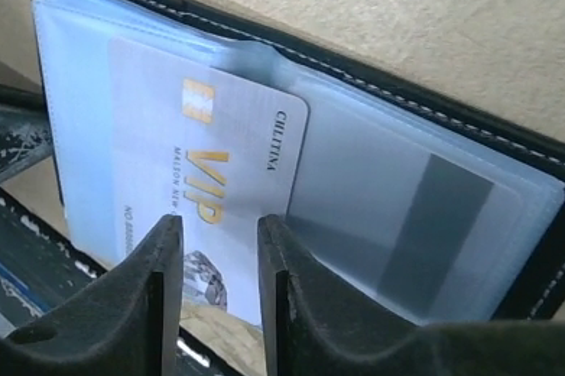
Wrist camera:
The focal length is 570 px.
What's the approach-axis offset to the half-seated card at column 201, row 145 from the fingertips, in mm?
Around 14 mm.
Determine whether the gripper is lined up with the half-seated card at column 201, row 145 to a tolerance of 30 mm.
Yes.
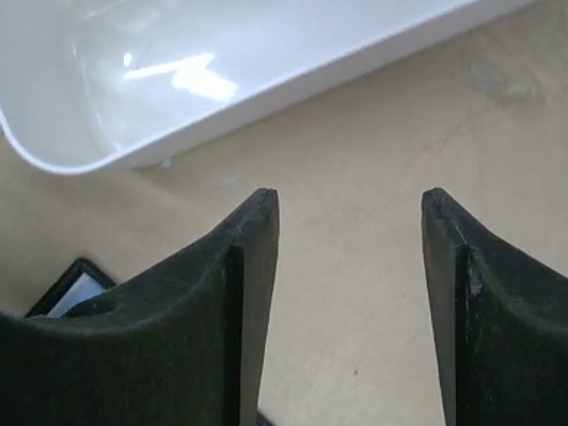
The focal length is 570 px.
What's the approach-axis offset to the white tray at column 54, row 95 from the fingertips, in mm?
Around 124 mm.
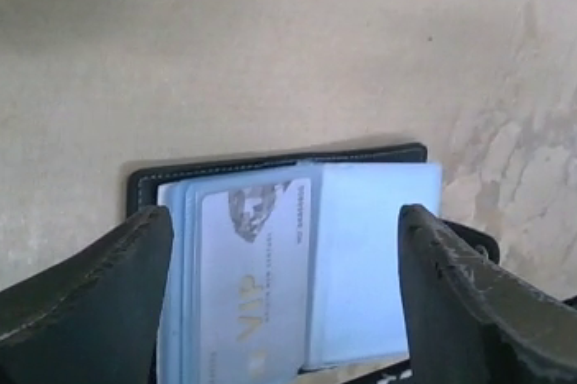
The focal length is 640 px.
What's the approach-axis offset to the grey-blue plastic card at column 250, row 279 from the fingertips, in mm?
Around 40 mm.
